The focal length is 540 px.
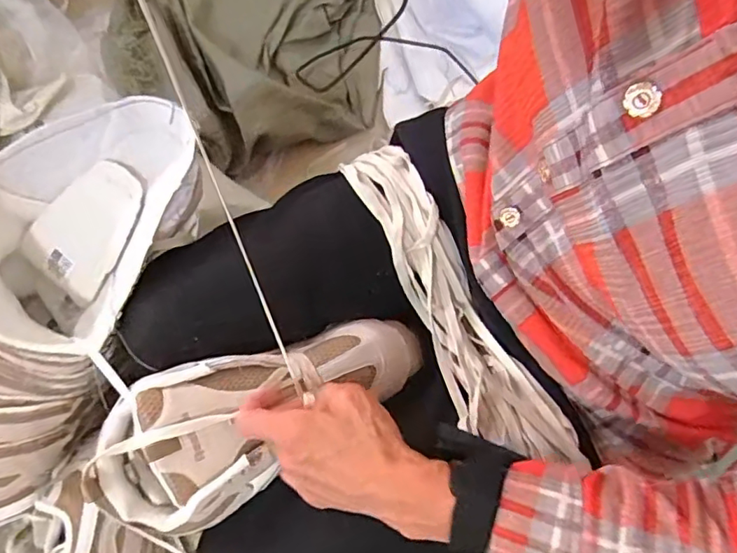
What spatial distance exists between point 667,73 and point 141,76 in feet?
2.483

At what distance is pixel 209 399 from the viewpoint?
390 millimetres

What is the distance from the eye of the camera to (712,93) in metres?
0.183

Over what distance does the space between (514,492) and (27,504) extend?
1.317ft

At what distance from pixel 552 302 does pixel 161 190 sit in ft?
1.102

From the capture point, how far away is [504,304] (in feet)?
1.213

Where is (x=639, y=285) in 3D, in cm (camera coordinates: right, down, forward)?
(11.0, 0.4, 22.0)

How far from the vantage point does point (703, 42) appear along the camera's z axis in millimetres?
180

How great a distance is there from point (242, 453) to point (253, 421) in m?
0.048

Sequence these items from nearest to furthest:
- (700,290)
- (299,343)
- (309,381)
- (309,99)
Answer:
(700,290) < (309,381) < (299,343) < (309,99)

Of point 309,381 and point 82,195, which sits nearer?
point 309,381

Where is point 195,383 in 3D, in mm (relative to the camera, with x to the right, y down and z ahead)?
(-126, 78, 394)

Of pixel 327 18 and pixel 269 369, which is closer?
pixel 269 369

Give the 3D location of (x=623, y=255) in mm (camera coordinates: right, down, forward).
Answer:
(104, -8, 220)

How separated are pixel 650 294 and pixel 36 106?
84.2cm

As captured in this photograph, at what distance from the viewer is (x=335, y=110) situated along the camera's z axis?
857 mm

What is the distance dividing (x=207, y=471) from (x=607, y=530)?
0.258 meters

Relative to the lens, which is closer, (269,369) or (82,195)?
(269,369)

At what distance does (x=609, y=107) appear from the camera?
20.1 cm

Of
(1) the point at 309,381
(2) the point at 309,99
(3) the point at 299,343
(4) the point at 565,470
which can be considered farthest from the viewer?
(2) the point at 309,99

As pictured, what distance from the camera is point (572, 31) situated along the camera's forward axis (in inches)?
8.68

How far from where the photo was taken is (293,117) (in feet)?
2.626

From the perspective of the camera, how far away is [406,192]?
446 mm
